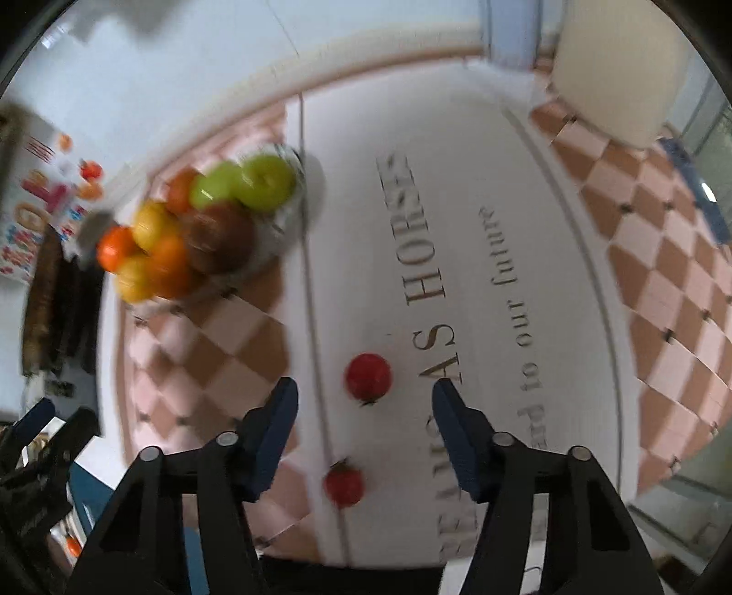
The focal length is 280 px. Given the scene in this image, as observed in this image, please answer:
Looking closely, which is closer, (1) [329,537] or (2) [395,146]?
(1) [329,537]

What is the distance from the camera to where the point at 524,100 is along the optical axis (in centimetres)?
19.7

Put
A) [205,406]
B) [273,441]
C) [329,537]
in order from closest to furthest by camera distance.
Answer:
1. [273,441]
2. [329,537]
3. [205,406]

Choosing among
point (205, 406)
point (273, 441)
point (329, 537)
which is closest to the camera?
point (273, 441)

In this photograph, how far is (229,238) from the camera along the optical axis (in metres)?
0.187

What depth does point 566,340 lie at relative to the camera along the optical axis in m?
0.160

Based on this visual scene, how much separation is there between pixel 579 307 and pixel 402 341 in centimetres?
13.5

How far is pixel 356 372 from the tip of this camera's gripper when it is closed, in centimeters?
4.6

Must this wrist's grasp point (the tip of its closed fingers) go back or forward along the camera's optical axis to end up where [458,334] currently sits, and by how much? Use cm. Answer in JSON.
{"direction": "forward", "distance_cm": 5.3}

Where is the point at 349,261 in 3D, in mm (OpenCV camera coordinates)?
(-12, -38, 215)

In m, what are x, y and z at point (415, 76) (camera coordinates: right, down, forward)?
(0.061, -0.280, 0.248)

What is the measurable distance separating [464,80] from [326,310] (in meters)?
0.289

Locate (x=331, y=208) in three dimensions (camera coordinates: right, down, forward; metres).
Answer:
(-0.029, -0.087, 0.230)

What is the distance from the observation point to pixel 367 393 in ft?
0.559

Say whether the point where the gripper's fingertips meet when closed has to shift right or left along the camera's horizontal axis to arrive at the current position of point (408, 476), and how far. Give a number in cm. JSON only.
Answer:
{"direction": "right", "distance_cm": 2.9}

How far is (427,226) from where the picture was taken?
0.205 m

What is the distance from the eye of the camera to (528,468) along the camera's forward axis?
0.060 metres

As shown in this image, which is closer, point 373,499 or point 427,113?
point 373,499

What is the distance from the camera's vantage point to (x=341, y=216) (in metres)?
0.226

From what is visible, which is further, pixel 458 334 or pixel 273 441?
pixel 458 334

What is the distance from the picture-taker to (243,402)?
0.214 m

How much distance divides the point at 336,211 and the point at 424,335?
12.6cm

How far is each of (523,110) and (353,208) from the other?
214mm

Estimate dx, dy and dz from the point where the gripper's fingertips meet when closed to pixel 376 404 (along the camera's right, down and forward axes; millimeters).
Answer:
(7, 28, 57)

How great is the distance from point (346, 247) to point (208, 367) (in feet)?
0.548

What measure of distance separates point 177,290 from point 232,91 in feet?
1.002

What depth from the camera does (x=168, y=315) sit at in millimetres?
262
